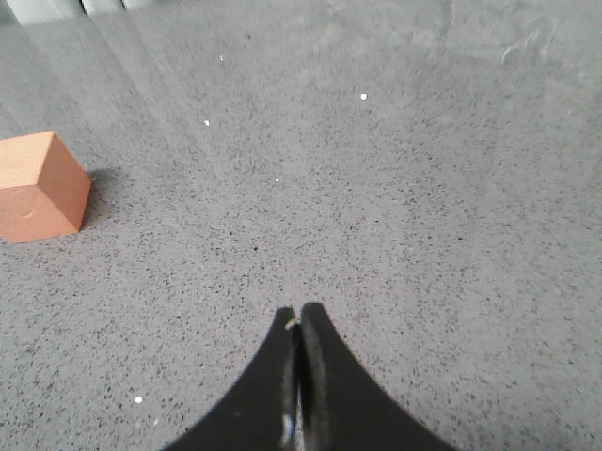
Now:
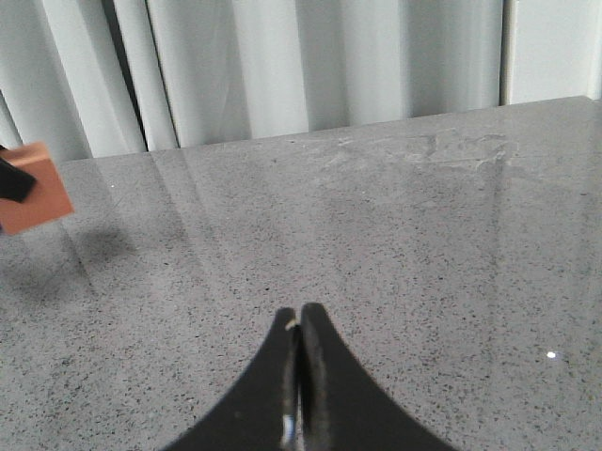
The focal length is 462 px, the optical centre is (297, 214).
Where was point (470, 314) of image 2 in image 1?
[495, 293]
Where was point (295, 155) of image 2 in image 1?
[275, 29]
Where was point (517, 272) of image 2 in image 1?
[550, 231]
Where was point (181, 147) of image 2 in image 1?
[127, 8]
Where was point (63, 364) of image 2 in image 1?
[28, 351]
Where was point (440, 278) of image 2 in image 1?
[459, 238]
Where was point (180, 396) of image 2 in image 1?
[167, 400]
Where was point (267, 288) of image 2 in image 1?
[255, 248]
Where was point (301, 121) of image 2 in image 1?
out of view
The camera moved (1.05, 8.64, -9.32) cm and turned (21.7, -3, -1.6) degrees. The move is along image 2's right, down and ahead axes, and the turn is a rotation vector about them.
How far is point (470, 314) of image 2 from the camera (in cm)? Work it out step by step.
In image 1: (495, 293)
Lens distortion: small
Without the rotation = (495, 293) rotated by (-21.7, 3, 1.6) degrees = (554, 509)
Disparity in y = 509 - 314 = 195 px
Pixels from centre = 509 - 214 = 295 px
Depth = (focal length * move down - pixels from centre * move ahead) / disparity = (462 * 8.64 - 295 * (-9.32)) / 195 = (3991.68 - (-2749.4)) / 195 = 6741.08 / 195 = 34.6 cm
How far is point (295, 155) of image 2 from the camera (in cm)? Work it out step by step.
In image 1: (275, 29)
Lens distortion: small
Without the rotation = (275, 29) rotated by (-21.7, 3, 1.6) degrees = (303, 213)
Disparity in y = 213 - 155 = 58 px
Pixels from centre = 213 - 214 = -1 px
Depth = (focal length * move down - pixels from centre * move ahead) / disparity = (462 * 8.64 - (-1) * (-9.32)) / 58 = (3991.68 - 9.32) / 58 = 3982.36 / 58 = 68.7 cm
